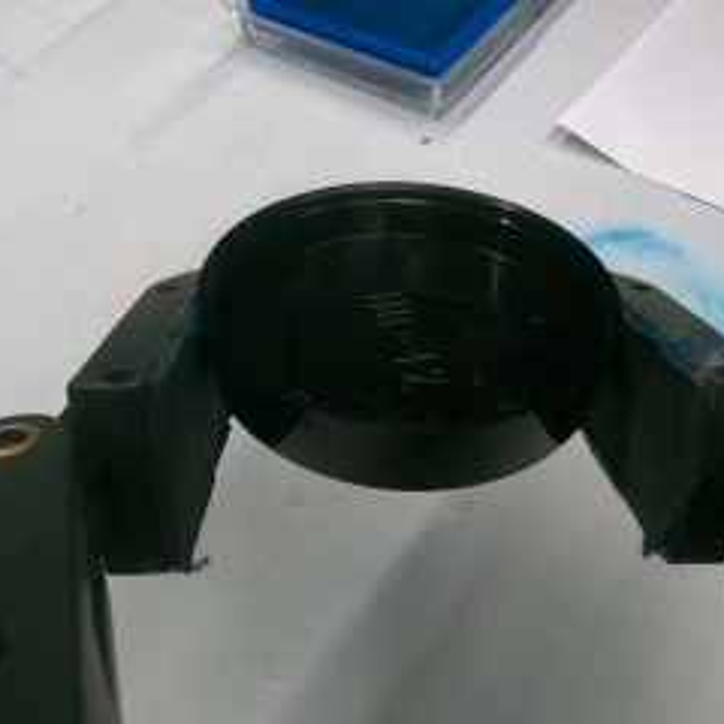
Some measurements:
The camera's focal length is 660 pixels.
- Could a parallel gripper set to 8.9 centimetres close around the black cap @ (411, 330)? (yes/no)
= yes
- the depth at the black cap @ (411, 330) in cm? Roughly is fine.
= 9
